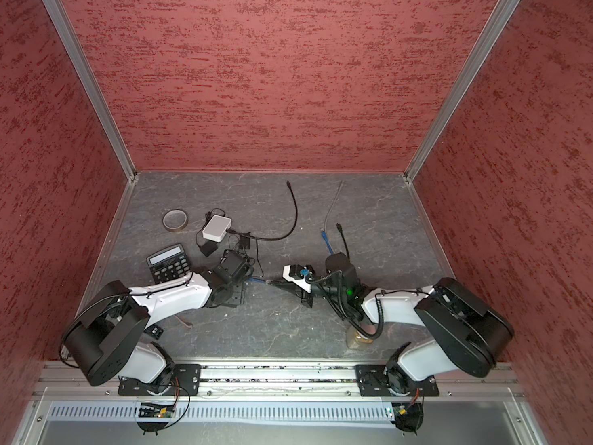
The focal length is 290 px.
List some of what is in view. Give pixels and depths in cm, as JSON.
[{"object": "black power adapter with cable", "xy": [208, 249], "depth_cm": 99.0}, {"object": "brown tape roll", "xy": [174, 220], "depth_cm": 108.4}, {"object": "white slotted cable duct", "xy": [188, 413], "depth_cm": 71.2}]
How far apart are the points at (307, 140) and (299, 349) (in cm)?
73.0
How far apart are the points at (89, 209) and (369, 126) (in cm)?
103.4
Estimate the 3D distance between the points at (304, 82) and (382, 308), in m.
0.711
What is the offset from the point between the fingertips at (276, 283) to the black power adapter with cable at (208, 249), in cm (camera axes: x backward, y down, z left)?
-15.5, -7.1, 22.1
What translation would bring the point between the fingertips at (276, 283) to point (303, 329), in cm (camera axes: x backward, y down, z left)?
-0.5, 13.4, -7.7
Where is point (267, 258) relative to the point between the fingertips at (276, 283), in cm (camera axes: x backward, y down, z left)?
-14.7, -4.1, 2.2
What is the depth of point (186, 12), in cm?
79.6
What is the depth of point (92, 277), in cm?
98.6
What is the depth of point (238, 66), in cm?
91.7
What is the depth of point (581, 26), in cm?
62.1
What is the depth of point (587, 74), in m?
0.604
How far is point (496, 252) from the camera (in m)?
0.827
